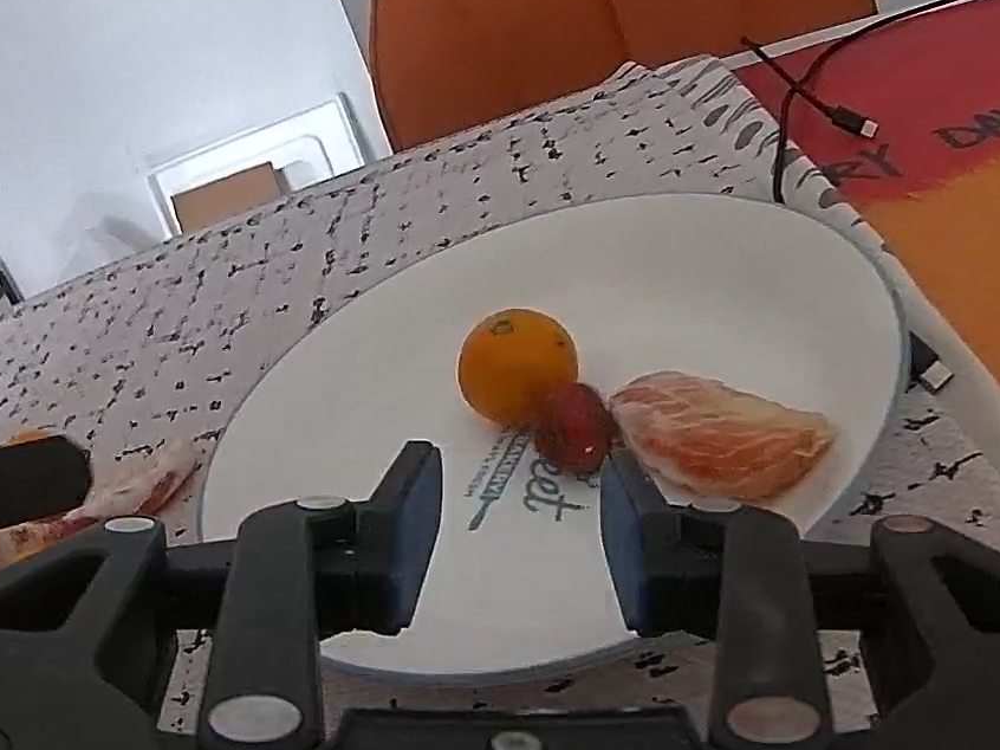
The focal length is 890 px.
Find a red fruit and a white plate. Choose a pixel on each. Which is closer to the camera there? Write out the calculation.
Red fruit: pixel (573, 432), depth: about 23.7 cm
White plate: pixel (744, 292), depth: about 27.4 cm
Depths: 23.7 < 27.4
Closer: red fruit
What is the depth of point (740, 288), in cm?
27.5
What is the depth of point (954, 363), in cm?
23.2
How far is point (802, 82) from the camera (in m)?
0.474
